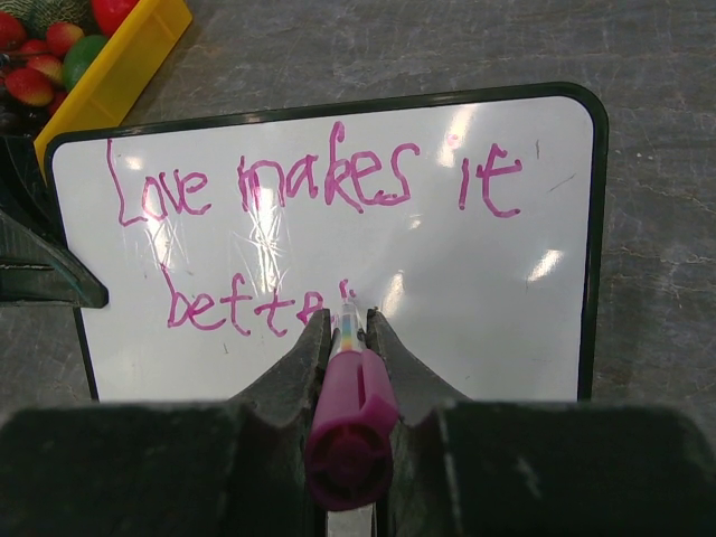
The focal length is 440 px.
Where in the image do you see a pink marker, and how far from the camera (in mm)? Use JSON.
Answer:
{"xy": [349, 413], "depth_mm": 73}

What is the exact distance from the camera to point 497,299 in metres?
0.200

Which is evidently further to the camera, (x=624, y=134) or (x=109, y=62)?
(x=109, y=62)

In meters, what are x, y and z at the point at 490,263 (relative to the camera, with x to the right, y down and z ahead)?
(0.061, -0.003, 0.197)

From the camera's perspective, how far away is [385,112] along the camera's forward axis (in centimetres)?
19.7

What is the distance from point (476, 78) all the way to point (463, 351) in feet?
0.874

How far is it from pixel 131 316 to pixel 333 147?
0.165 m

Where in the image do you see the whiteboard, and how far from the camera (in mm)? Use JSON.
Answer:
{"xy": [492, 313], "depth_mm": 202}

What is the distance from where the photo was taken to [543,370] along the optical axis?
0.660 feet

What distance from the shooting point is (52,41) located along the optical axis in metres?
0.476

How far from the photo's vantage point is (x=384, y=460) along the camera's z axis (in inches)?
2.64

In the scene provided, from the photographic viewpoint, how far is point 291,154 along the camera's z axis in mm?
213

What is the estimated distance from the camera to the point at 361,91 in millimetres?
406

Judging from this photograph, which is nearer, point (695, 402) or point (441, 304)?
point (441, 304)

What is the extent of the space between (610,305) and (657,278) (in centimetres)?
3.4

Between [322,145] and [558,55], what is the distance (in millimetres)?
267

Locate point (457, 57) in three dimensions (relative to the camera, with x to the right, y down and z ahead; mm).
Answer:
(91, -190, 390)

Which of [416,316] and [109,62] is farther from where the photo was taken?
[109,62]

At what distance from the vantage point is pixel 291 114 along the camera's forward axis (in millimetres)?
209
